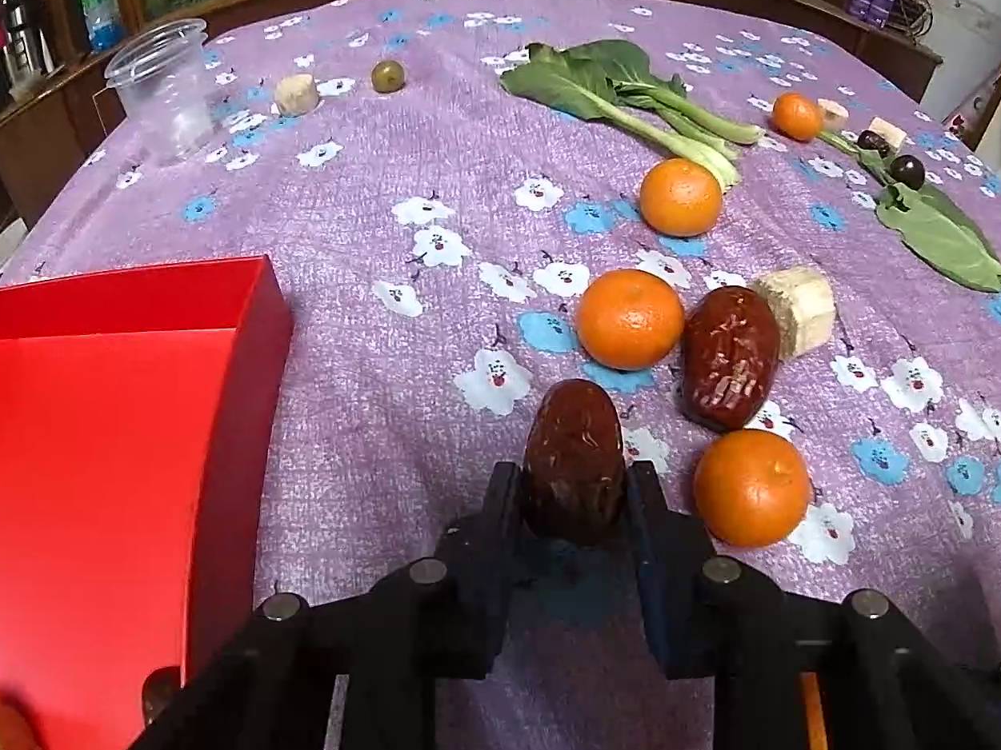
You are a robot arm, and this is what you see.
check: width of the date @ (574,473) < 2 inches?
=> Yes
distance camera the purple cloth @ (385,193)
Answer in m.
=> I'd estimate 0.207 metres.
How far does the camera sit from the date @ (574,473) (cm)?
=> 11.0 centimetres or so.
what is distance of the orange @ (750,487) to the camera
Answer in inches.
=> Close to 4.5 inches.
